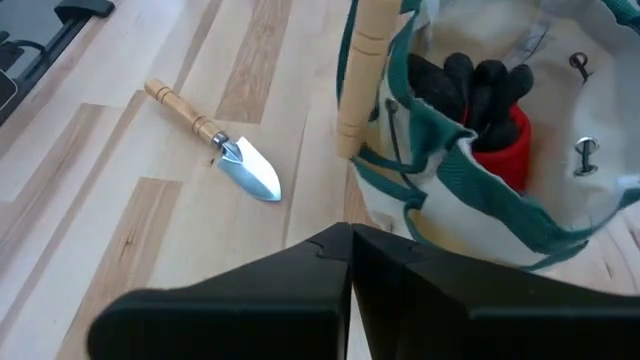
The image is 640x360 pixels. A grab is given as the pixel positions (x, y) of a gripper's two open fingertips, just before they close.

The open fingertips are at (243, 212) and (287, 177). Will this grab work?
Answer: No

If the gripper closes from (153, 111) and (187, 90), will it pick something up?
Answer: No

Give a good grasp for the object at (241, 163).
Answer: [[197, 151], [231, 128]]

